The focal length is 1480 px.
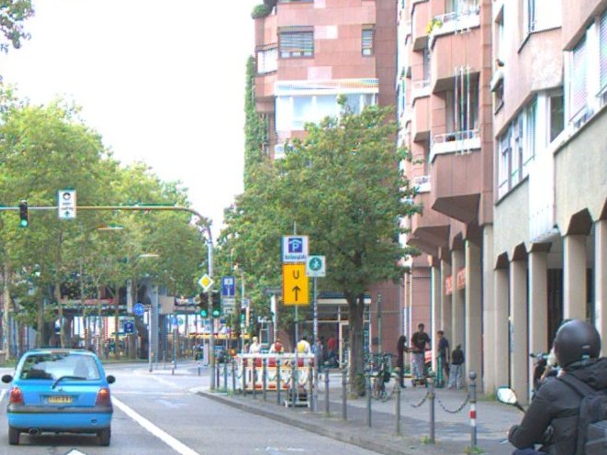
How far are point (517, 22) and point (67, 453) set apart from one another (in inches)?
714

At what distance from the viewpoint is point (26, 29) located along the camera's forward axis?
42.8m

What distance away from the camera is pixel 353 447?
21.8m

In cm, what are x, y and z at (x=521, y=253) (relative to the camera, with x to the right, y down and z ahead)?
(479, 57, 3389)

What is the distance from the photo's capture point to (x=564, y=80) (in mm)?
30394

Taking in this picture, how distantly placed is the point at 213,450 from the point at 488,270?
18848 mm

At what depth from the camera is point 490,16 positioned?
38348 millimetres

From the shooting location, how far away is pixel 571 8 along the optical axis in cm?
2618

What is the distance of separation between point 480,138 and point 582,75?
1245cm

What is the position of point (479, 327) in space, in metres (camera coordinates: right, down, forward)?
(4.95, 2.73, 42.91)

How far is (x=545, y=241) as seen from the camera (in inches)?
1208

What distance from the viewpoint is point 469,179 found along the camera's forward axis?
38.9 meters

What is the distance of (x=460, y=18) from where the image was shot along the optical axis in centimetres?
3931

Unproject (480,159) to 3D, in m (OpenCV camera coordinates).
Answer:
(4.41, -1.61, 38.58)

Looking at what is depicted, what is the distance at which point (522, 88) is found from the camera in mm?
32492

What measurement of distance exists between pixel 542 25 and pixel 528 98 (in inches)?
81.1
